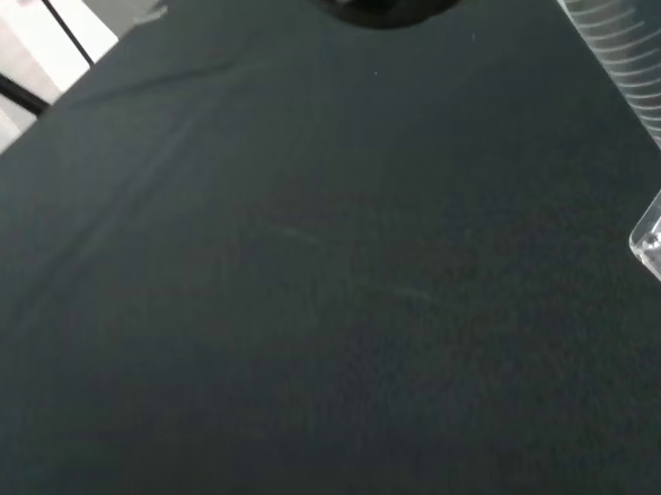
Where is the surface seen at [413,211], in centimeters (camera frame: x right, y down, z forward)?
(3.9, -1.7, 31.9)

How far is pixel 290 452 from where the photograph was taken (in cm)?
24.9

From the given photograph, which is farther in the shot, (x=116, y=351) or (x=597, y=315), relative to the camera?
(x=116, y=351)

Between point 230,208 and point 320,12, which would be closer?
point 230,208

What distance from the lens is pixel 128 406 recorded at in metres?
0.306

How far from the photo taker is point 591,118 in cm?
31.3

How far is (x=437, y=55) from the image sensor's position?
0.420 metres

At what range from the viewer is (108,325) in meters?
0.359

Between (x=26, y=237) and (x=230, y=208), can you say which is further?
(x=26, y=237)

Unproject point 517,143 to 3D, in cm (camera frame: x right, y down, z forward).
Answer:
(8.8, -4.9, 32.3)

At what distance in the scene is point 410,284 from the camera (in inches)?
11.22

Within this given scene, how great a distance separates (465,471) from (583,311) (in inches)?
2.76

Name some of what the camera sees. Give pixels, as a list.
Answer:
- transparent wall [642, 77]

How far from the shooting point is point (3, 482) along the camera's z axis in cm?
30.4

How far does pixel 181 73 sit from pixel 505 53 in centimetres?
31.2

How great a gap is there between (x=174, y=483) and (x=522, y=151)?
0.206 m

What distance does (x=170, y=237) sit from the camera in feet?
1.306

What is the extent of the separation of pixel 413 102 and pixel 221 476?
0.764ft
